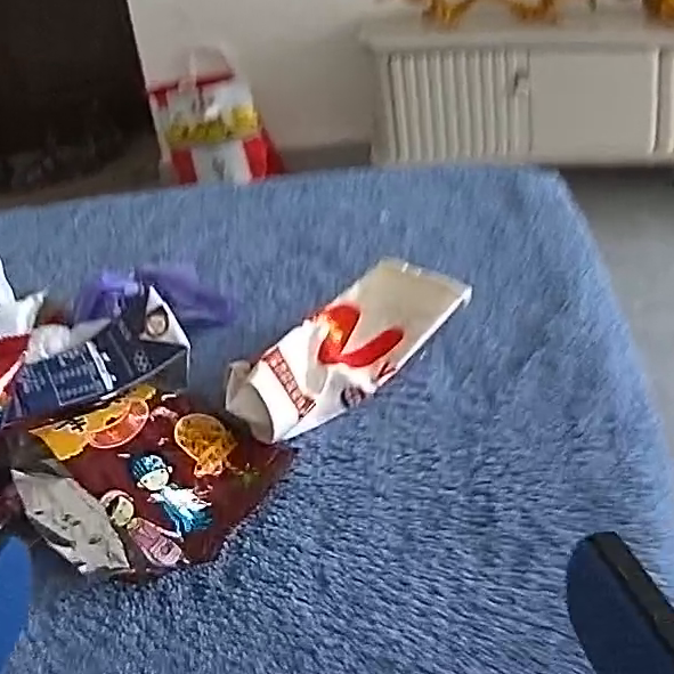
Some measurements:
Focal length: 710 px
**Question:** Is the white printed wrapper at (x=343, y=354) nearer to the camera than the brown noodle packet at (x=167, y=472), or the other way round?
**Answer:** the brown noodle packet

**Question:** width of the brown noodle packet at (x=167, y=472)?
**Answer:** 8.5 centimeters

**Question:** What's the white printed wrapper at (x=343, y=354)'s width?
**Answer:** 4.5 centimeters

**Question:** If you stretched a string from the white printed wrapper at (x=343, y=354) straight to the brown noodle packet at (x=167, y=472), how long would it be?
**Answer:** 10.0 centimeters

